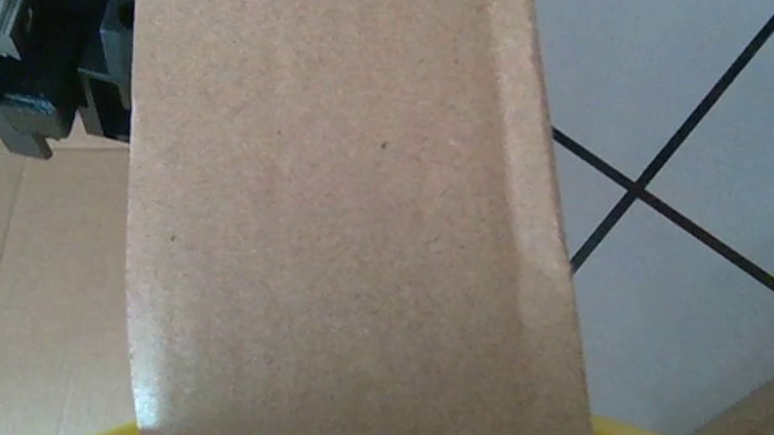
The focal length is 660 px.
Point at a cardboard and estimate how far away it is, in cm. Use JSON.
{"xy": [358, 360], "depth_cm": 6.7}
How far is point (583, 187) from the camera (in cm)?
23.4
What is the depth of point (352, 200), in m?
0.073
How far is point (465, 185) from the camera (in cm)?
7.1
